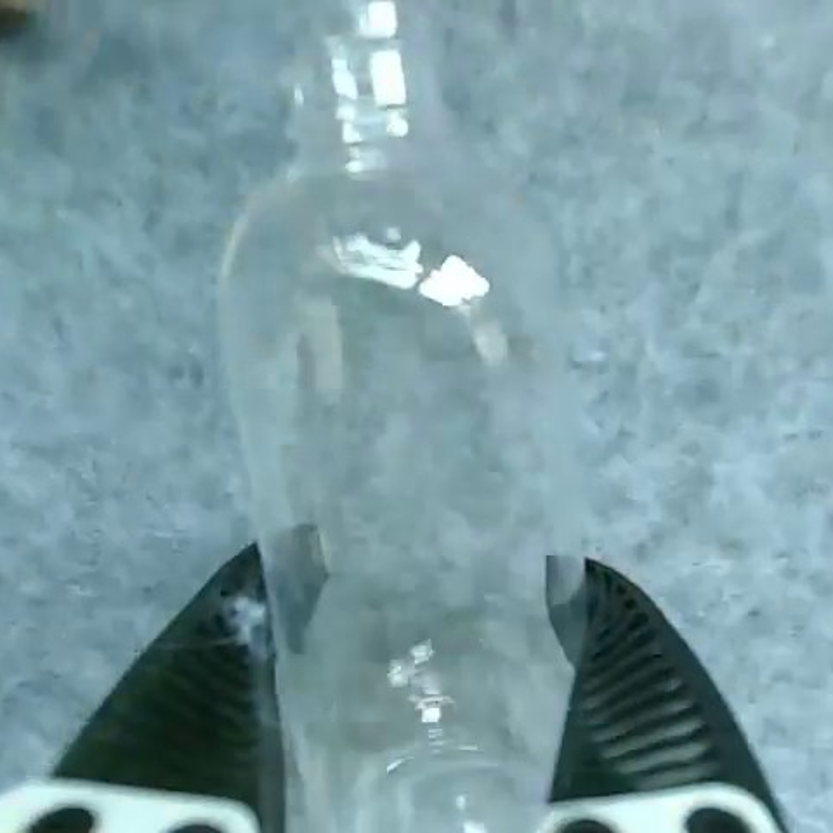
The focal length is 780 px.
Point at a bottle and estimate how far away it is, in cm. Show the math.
Pixel: (398, 377)
Endpoints: (241, 442), (570, 392)
Apparent span = sqrt((570 - 241)^2 + (442 - 392)^2) = 333 px
Actual span ≈ 5.4 cm
Depth = focal length * actual span / apparent span = 780 * 5.4 / 333 = 12.6 cm
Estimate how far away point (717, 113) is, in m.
0.116
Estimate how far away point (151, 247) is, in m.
0.118
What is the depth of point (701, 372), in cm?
12.6
